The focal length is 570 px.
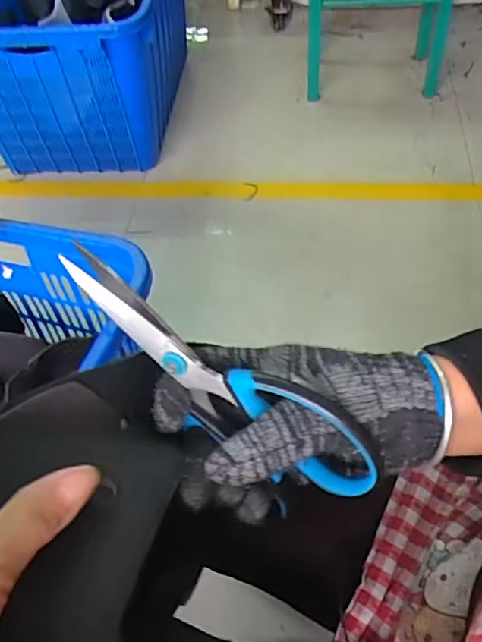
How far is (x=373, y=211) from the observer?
131.0 cm

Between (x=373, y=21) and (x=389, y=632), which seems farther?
(x=373, y=21)

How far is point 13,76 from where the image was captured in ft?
4.174

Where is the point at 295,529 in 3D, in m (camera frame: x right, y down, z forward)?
(0.040, 0.151, 0.406)

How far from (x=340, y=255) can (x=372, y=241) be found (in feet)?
0.260

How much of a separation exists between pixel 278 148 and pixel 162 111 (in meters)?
0.316

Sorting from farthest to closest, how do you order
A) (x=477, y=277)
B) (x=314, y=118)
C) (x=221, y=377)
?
(x=314, y=118), (x=477, y=277), (x=221, y=377)

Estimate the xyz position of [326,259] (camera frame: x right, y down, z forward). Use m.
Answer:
(0.188, -0.135, 1.244)

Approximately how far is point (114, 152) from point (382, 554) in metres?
1.268

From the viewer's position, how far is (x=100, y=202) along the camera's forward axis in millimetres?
1435

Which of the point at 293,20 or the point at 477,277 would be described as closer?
the point at 477,277

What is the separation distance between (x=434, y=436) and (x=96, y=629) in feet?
0.612

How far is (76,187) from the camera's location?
1.465 meters

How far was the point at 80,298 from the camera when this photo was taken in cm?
82.9

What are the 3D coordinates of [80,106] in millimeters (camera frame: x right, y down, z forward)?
(-371, -494, 1332)

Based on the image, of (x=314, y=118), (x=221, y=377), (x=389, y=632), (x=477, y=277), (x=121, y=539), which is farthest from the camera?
(x=314, y=118)

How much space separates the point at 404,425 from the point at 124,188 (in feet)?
4.220

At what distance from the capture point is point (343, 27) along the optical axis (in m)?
1.892

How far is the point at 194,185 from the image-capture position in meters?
1.414

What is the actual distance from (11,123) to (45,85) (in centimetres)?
14.9

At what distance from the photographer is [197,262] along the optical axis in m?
1.278

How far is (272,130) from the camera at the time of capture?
1558mm

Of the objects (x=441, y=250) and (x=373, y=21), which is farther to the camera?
(x=373, y=21)
